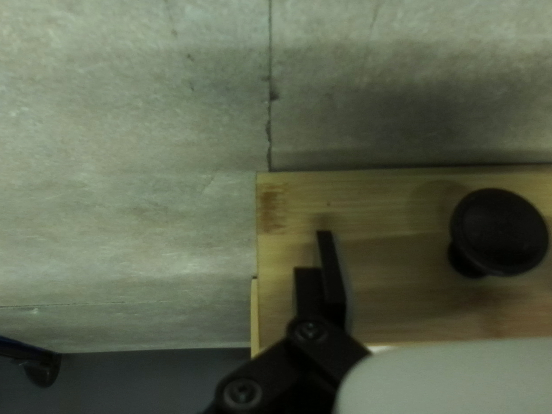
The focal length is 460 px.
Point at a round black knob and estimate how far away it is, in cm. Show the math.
Pixel: (498, 247)
Edge pixels: (451, 235), (547, 229)
Span in pixels = √((547 - 451)² + (235 - 229)²) = 96 px
Physical span ≈ 3.1 cm
Depth = focal length × physical span / span in pixels = 460 × 3.1 / 96 = 14.9 cm
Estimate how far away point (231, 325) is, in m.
0.51
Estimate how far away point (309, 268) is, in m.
0.14
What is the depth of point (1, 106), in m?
0.14
